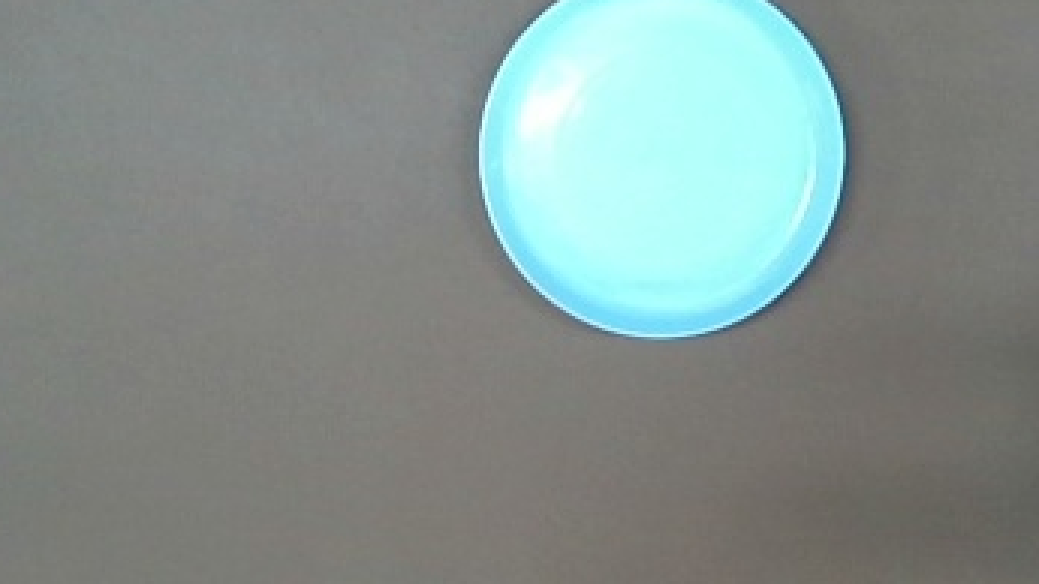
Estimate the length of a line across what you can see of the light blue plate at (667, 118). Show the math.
Actual size ≈ 18.6 cm
Opposite edges: (480, 155), (844, 155)
Apparent size = 844 − 480 = 364 px
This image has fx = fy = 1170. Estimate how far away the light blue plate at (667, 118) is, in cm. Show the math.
Depth = focal length × actual size / apparent size = 1170 × 18.6 / 364 = 59.8 cm
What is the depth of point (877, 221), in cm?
61.1
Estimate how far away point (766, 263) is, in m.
0.606
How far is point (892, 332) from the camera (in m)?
0.620
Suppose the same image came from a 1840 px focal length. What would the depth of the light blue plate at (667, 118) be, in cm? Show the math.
Depth = focal length × actual size / apparent size = 1840 × 18.6 / 364 = 94.0 cm
